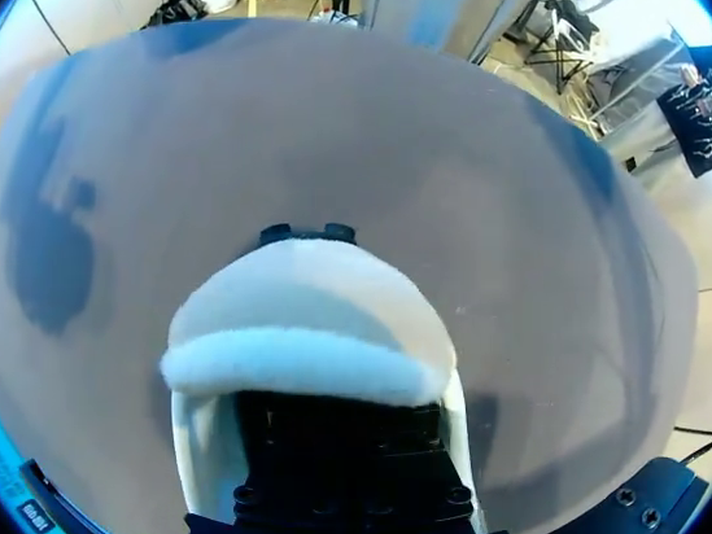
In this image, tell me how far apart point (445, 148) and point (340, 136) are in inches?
2.87

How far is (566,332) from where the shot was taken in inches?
6.40

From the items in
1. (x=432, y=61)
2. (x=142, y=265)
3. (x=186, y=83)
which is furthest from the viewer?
(x=432, y=61)

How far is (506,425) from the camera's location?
148 millimetres

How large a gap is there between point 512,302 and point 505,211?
0.206ft

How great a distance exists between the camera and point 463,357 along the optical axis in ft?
0.496

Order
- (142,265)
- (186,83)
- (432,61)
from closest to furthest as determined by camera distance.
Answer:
(142,265)
(186,83)
(432,61)

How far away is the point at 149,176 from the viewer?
144mm

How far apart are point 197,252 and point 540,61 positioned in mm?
2358

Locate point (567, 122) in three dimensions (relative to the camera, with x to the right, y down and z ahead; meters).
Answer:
(0.230, -0.153, 0.199)

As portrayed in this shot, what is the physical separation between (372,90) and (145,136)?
0.180m

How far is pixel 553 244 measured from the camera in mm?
171

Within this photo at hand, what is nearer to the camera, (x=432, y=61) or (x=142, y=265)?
(x=142, y=265)

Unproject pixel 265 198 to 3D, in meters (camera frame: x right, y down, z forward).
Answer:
(-0.053, -0.040, 0.152)

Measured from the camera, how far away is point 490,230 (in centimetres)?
16.5

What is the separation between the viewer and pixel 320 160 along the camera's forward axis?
0.521 feet

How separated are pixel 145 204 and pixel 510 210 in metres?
0.253

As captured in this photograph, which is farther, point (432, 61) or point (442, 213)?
point (432, 61)

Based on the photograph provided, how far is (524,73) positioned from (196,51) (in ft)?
6.600

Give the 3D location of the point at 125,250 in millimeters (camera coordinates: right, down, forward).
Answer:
(-155, -9, 136)

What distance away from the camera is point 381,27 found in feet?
1.382

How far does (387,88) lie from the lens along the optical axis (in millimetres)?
173
